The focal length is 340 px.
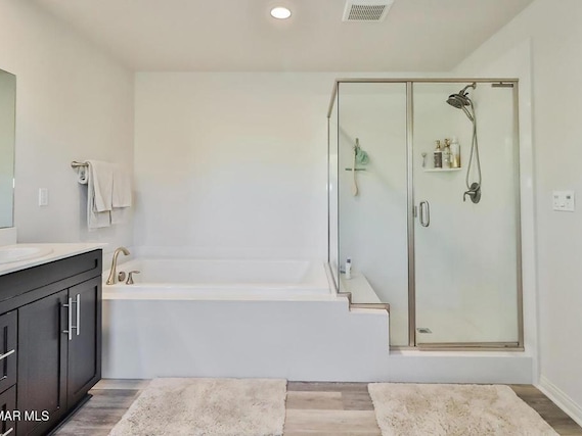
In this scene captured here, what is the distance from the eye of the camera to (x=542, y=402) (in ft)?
6.21

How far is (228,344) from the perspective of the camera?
218 cm

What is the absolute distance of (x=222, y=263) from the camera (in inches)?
129

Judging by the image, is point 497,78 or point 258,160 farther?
point 258,160

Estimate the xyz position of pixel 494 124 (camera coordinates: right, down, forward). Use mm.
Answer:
(1487, -687, 2459)

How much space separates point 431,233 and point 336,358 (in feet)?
4.13

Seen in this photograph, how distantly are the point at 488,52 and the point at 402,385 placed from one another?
98.1 inches

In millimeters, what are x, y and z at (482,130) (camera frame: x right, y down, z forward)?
(1474, -677, 2596)

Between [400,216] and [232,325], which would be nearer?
[232,325]

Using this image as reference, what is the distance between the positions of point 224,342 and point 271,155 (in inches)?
72.8

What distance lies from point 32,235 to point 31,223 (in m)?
0.08

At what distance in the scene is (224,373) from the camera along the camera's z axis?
217 centimetres

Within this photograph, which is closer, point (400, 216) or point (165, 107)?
point (400, 216)

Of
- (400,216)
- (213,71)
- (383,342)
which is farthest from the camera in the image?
(213,71)

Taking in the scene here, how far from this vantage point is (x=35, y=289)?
5.01 ft

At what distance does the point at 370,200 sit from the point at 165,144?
6.77 ft

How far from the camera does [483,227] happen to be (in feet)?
8.55

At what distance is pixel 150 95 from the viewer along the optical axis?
3.40 metres

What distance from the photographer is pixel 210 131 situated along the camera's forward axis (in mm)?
3392

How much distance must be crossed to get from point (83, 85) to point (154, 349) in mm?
2015

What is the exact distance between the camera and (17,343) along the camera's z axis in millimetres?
1432

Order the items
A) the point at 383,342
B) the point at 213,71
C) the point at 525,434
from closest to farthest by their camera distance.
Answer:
the point at 525,434
the point at 383,342
the point at 213,71

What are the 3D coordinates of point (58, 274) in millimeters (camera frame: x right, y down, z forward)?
(-1103, 268, 1672)
